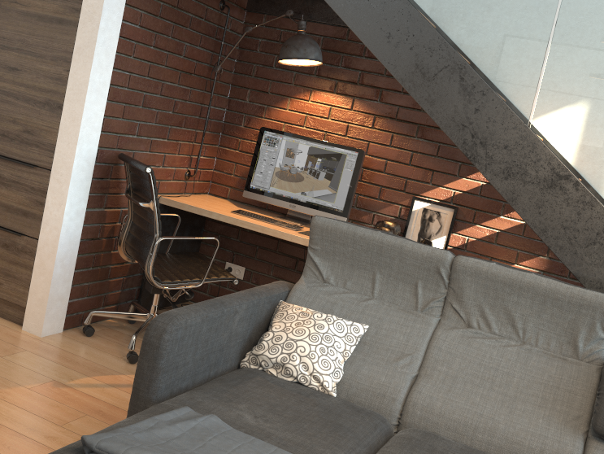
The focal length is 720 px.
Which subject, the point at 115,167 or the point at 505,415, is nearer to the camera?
the point at 505,415

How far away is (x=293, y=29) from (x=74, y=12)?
58.7 inches

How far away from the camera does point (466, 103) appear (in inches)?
118

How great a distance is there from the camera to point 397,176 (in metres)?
4.38

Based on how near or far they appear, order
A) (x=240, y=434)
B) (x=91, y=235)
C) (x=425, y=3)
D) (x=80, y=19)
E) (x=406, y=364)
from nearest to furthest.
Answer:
(x=240, y=434), (x=406, y=364), (x=425, y=3), (x=80, y=19), (x=91, y=235)

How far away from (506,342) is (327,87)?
2.25 m

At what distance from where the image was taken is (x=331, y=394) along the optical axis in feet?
8.84

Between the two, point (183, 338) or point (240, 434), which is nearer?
point (240, 434)

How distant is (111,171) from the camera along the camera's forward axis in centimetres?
393

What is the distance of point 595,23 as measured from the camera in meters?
2.82

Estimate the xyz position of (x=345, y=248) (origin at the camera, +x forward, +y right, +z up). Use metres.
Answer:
(3.11, 0.19, -0.09)

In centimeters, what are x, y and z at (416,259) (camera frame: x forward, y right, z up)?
(297, 47, -14)

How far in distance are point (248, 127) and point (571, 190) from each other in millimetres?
2458

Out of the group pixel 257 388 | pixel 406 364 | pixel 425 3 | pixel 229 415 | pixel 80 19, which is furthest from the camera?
pixel 80 19

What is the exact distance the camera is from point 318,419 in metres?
2.44

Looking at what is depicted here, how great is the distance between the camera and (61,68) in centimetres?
365

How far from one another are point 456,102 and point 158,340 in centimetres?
157

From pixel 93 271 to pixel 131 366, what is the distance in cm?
66

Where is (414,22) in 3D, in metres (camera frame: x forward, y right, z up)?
(3.07, 0.48, 0.88)

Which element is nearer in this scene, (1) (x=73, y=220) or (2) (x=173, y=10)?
(1) (x=73, y=220)

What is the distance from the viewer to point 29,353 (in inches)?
139

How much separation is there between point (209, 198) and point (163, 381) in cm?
243

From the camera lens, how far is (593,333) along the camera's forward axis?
273 cm
